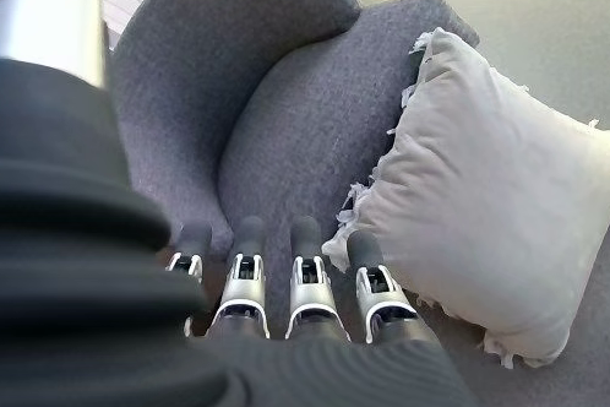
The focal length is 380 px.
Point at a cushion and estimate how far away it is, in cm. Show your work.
Location: (490, 204)
Edge pixels: (441, 303), (542, 104)
Apparent size = sqrt((542 - 441)^2 + (303 - 104)^2) = 223 px
Real size ≈ 31.5 cm
Depth = focal length * real size / apparent size = 380 * 31.5 / 223 = 53.7 cm
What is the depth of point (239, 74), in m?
1.050
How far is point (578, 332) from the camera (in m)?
0.558
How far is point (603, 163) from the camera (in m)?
0.543
